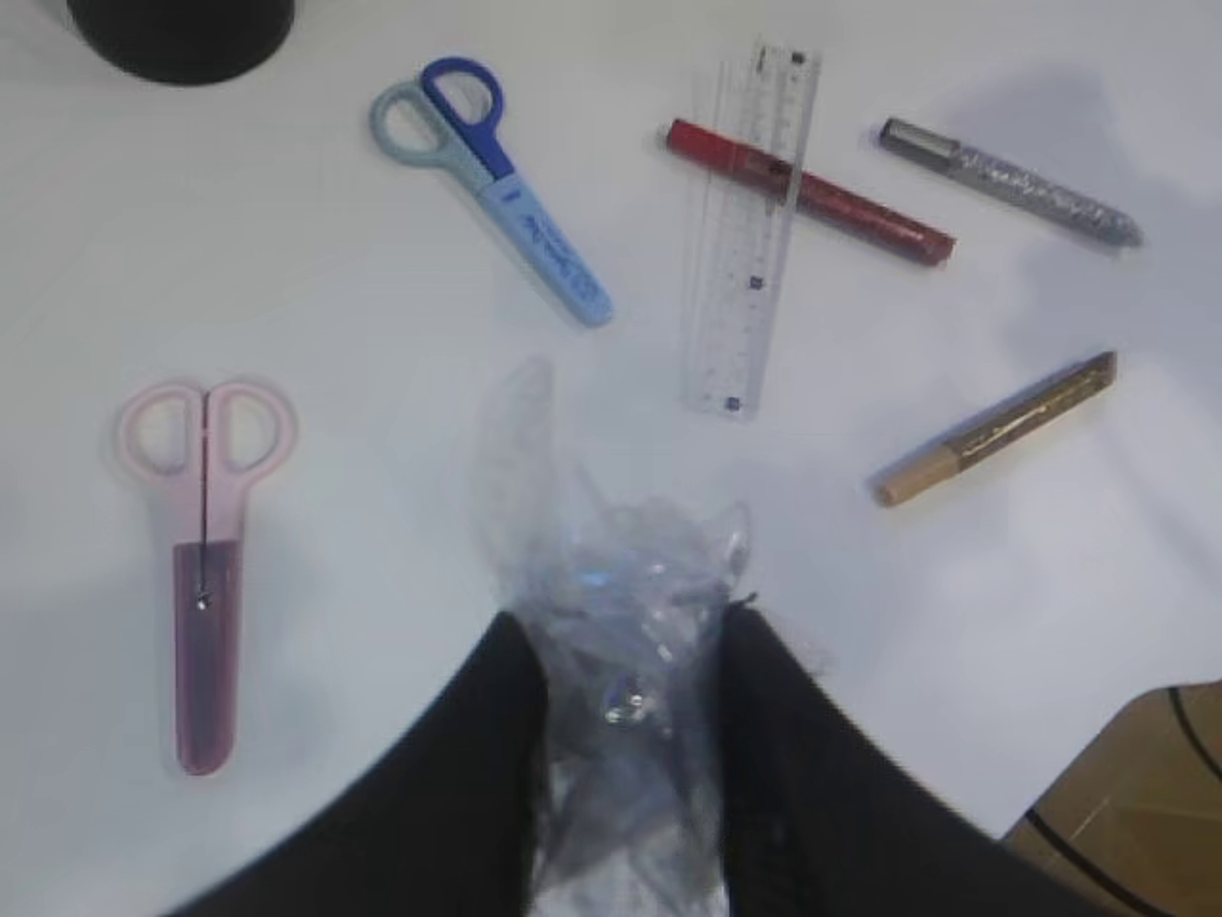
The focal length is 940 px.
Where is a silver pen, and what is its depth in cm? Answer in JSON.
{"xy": [965, 163], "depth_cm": 40.8}
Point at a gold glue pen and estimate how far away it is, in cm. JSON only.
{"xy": [1083, 381], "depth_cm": 39.0}
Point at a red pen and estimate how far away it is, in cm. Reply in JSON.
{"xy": [736, 161], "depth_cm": 38.7}
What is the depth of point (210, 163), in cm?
34.1
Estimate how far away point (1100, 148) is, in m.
0.446
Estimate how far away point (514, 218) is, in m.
0.355
